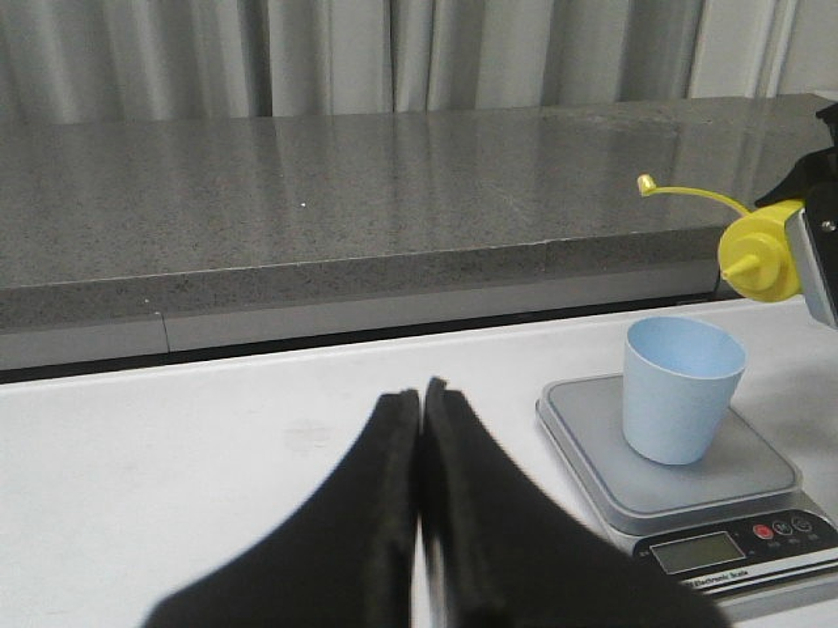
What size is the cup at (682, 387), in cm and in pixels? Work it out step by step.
Actual size: about 9.9 cm
Edge pixels: (677, 463), (687, 318)
Size in pixels = sqrt((687 - 677)^2 + (463 - 318)^2) = 145 px
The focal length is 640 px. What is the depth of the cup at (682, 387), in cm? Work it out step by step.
Distance from the camera = focal length * actual size / size in pixels = 640 * 9.9 / 145 = 43.7 cm
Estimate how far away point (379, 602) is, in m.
0.062
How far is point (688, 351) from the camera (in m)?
0.452
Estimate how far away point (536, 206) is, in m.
0.735
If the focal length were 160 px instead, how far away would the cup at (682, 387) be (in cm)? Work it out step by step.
Distance from the camera = focal length * actual size / size in pixels = 160 * 9.9 / 145 = 10.9 cm
